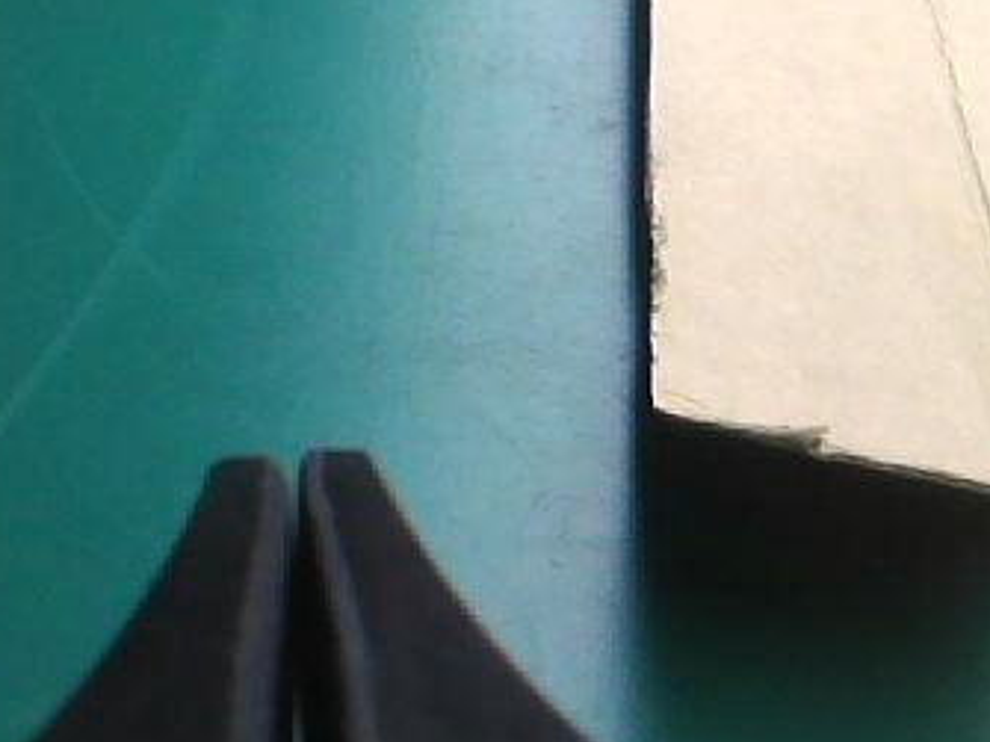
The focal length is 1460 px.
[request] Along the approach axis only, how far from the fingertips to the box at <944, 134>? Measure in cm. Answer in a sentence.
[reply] I'd say 30.6 centimeters.
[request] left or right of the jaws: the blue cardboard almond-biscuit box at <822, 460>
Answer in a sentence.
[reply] I can't tell, because I don't see any blue cardboard almond-biscuit box.
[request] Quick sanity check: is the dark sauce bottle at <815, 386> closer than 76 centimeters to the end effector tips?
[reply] I can't spot any dark sauce bottle.
